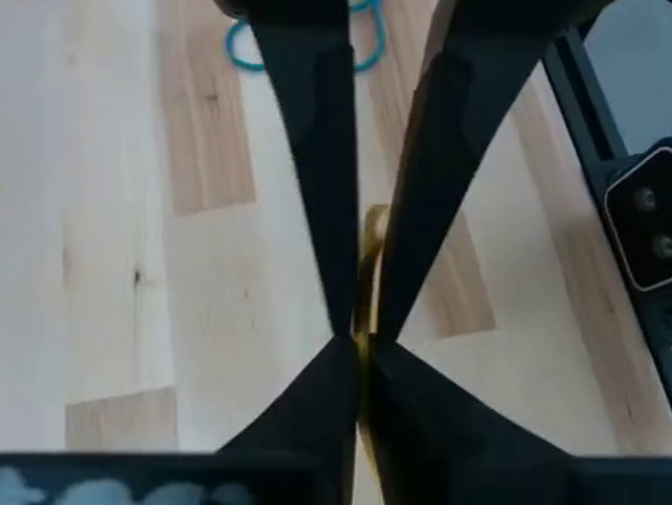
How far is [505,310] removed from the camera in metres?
0.208

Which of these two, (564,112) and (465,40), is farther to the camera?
(564,112)

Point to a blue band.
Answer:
(232, 45)

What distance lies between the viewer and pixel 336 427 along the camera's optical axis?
6.5 cm

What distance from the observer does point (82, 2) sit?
27.9cm

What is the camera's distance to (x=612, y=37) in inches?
9.95

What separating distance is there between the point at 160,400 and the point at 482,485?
0.177 m

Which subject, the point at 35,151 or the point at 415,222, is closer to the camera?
the point at 415,222

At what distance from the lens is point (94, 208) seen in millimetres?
234

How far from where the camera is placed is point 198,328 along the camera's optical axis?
0.212 metres

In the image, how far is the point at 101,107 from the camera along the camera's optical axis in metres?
0.253

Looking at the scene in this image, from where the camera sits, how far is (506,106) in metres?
0.086

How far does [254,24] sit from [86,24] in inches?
9.44

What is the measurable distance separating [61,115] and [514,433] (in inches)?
10.33

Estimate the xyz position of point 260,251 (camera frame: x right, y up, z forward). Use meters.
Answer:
(-0.033, 0.000, 0.222)

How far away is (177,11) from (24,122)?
9.7 cm

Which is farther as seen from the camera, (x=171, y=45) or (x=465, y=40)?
(x=171, y=45)

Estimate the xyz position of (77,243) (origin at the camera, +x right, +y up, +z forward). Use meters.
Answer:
(-0.117, 0.004, 0.228)
